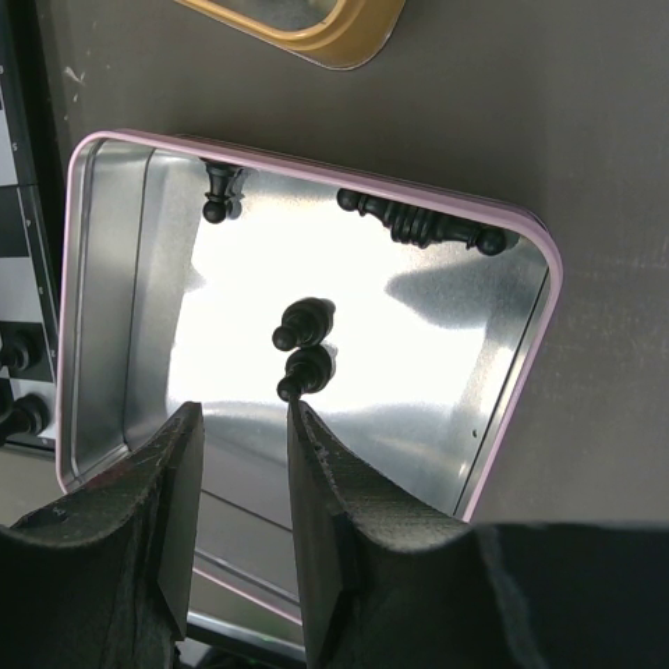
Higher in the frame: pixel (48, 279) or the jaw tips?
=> pixel (48, 279)
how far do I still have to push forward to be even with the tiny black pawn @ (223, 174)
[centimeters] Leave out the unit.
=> 12.0
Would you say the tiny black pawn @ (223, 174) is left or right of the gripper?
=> left
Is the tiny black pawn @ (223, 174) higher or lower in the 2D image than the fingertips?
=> higher
